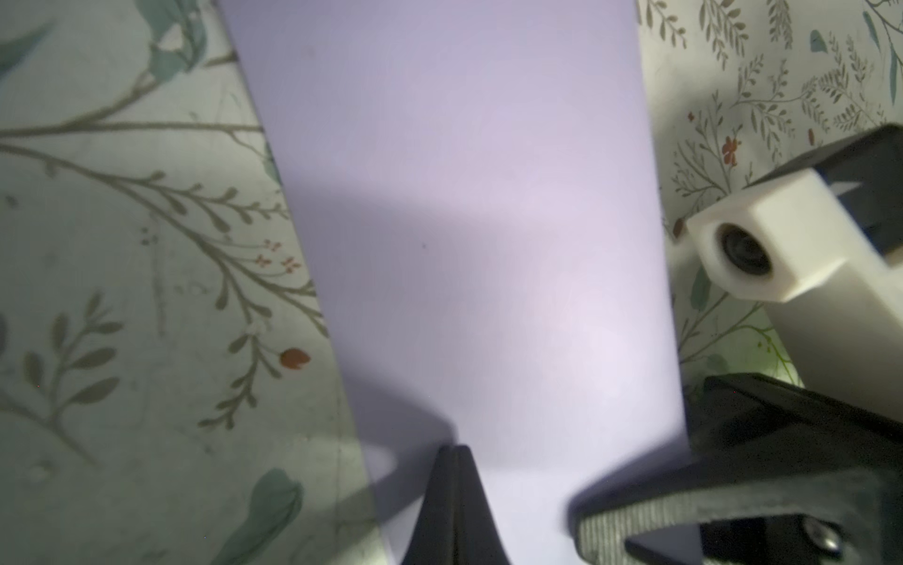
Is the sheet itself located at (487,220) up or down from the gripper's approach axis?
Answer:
up
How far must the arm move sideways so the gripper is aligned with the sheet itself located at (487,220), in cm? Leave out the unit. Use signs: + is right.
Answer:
1
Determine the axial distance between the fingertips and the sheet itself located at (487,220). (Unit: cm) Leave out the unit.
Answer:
2
